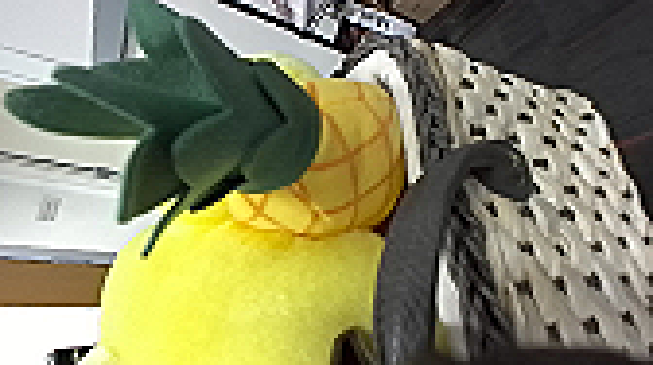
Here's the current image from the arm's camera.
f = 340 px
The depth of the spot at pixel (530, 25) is 40.0 in.
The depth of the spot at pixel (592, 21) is 34.3 in.
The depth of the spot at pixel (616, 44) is 32.2 in.
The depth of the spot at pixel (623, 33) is 31.8 in.
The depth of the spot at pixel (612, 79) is 32.0 in.
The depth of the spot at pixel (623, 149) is 30.3 in.
